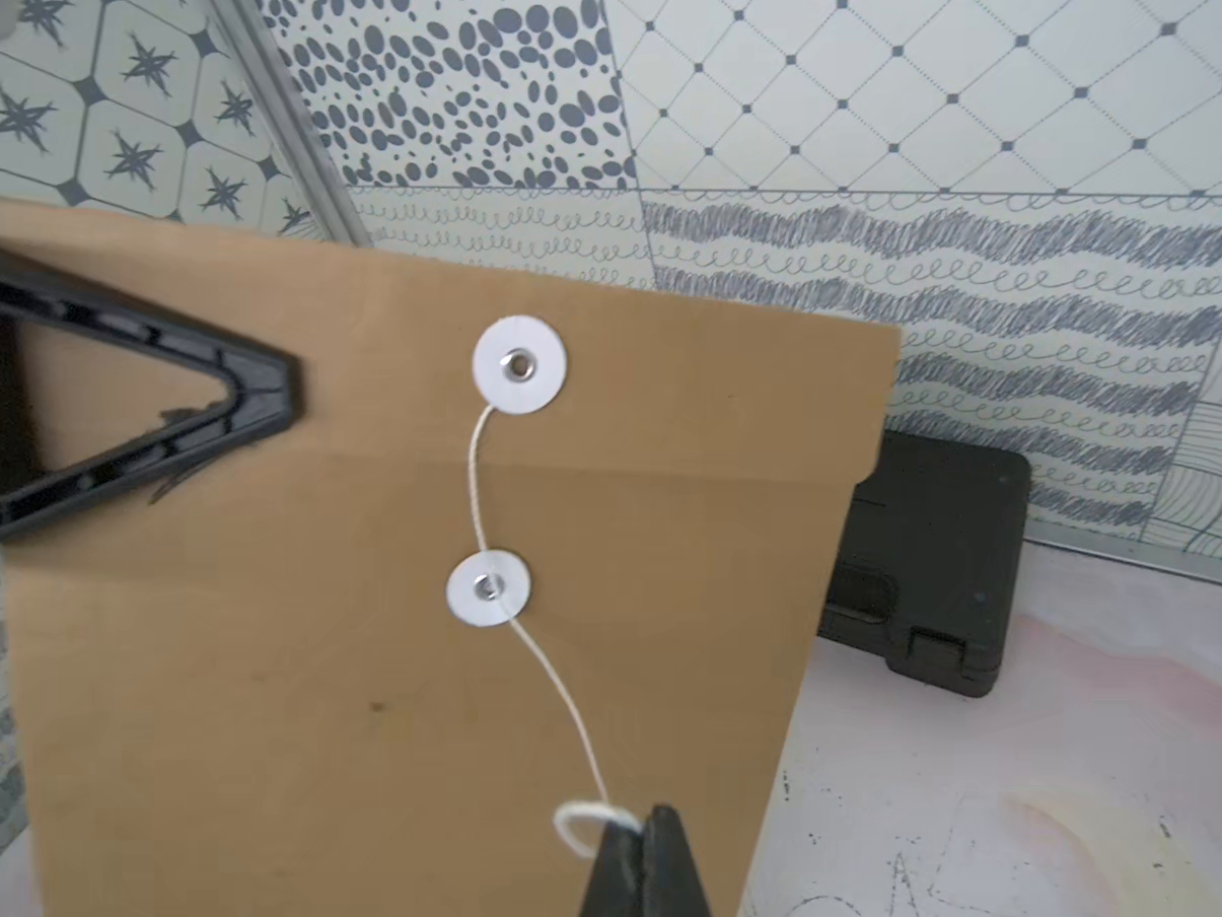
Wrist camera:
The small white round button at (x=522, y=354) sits 7.0 in from the camera.
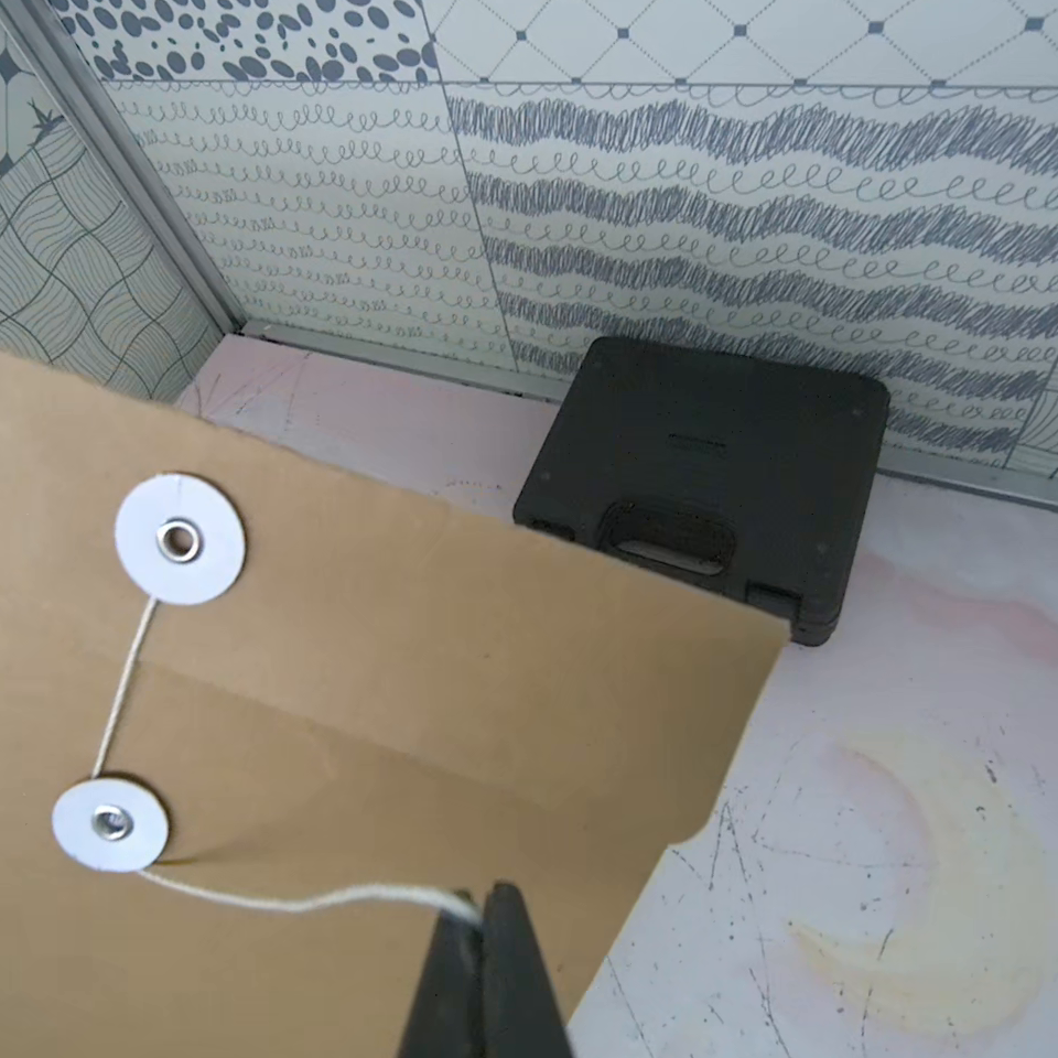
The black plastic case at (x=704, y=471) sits 21.0 in from the camera.
